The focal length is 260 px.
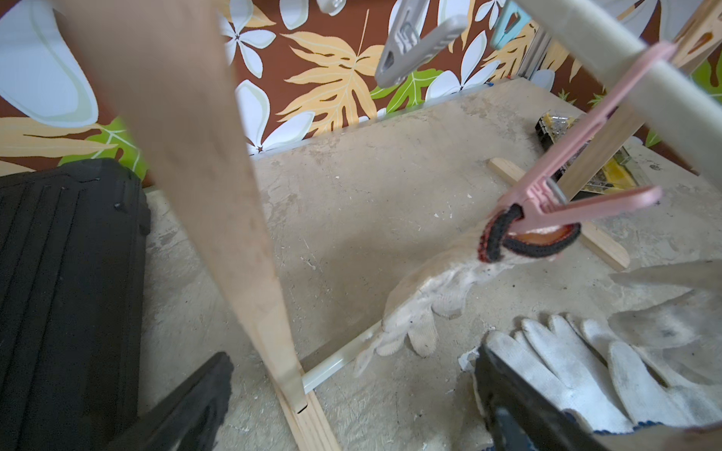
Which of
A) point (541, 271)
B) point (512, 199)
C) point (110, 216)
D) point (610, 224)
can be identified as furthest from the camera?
point (610, 224)

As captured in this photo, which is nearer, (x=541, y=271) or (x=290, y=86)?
(x=541, y=271)

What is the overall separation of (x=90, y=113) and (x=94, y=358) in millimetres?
290

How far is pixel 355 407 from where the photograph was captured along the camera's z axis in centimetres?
24.5

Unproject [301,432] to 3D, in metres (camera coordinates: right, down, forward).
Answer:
(-0.053, 0.172, 0.231)

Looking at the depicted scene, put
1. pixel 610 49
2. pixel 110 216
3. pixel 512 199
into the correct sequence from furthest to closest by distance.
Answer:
1. pixel 110 216
2. pixel 512 199
3. pixel 610 49

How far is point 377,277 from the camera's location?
1.051ft

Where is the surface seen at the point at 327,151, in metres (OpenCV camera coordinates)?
(-0.059, -0.123, 0.450)

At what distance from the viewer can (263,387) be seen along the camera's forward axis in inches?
9.69

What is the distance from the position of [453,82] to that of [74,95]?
0.67 m

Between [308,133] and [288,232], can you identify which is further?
[308,133]

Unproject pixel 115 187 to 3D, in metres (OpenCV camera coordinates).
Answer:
(-0.282, -0.041, 0.288)

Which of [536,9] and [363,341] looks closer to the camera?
[536,9]

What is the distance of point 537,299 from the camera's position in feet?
1.04

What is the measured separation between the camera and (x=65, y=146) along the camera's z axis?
1.057ft

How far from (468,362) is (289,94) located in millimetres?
439

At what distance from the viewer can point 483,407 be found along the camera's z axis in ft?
0.31

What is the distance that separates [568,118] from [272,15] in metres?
0.54

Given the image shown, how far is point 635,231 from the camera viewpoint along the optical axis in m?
0.39

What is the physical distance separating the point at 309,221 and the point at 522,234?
28.6cm

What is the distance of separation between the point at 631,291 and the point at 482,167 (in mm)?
245

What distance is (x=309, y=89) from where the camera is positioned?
43.7 cm

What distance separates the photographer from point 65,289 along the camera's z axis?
21.4 cm
